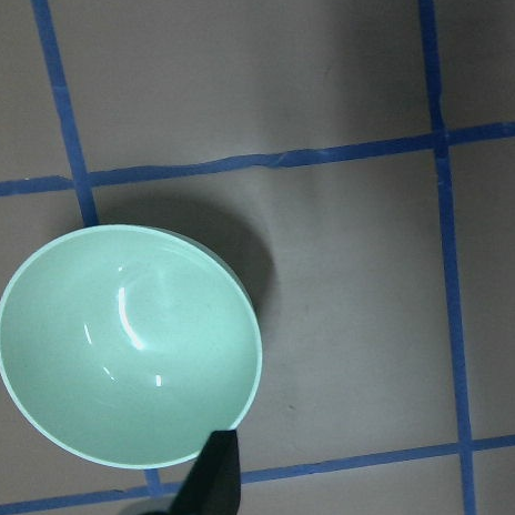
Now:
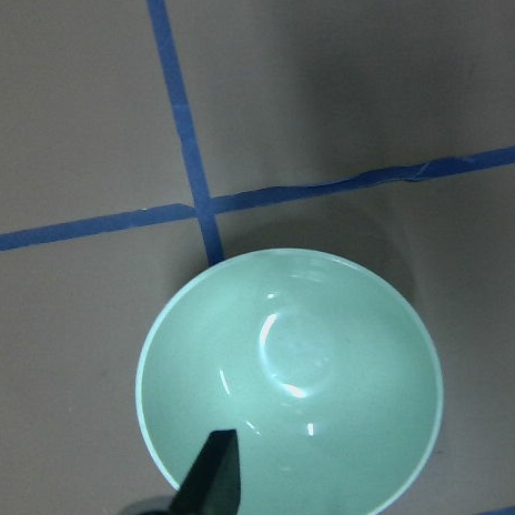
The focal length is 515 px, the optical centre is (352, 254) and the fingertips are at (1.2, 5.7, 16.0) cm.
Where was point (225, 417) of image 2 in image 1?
[85, 364]
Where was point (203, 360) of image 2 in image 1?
[69, 314]
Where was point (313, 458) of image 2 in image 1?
[158, 404]
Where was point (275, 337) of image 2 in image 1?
[133, 301]
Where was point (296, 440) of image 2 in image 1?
[146, 388]
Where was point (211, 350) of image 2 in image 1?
[76, 306]
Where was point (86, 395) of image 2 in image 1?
out of view
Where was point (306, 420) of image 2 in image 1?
[155, 372]
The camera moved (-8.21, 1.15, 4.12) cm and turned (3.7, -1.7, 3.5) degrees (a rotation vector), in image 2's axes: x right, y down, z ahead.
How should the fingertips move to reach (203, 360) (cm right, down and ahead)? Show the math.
Match in image 1: (69, 314)
Lens distortion: small
Corrected for the turn = (69, 314) rotated by (-3.7, 1.7, -3.5) degrees = (91, 363)
Disparity in x = 91 - 203 = -112 px
Pixels from centre = 91 - 352 = -261 px
Depth = (focal length * move right - pixels from centre * move ahead) / disparity = (515 * (-8.21) - (-261) * 4.12) / (-112) = (-4228.15 - (-1075.32)) / (-112) = -3152.83 / (-112) = 28.2 cm
Right of the camera = (x - centre x) * depth / focal length = (203 - 352) * 28.2 / 515 = -8.2 cm
Down from the camera = (y - centre y) * depth / focal length = (360 - 254) * 28.2 / 515 = 5.8 cm
From the fingertips = (right, down, depth) - fingertips = (-8.2, 5.8, 28.2) - (1.2, 5.7, 16.0) = (-9.4, 0.1, 12.2) cm
Between the fingers? no
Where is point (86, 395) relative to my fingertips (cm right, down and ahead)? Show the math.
Match in image 1: out of view, so can't triangulate
Depth ~ 31.7 cm
Right of the camera = (x - centre x) * depth / focal length = (86 - 352) * 31.7 / 515 = -16.4 cm
Down from the camera = (y - centre y) * depth / focal length = (395 - 254) * 31.7 / 515 = 8.7 cm
From the fingertips = (right, down, depth) - fingertips = (-16.4, 8.7, 31.7) - (1.2, 5.7, 16.0) = (-17.6, 3.0, 15.7) cm
Between the fingers? no
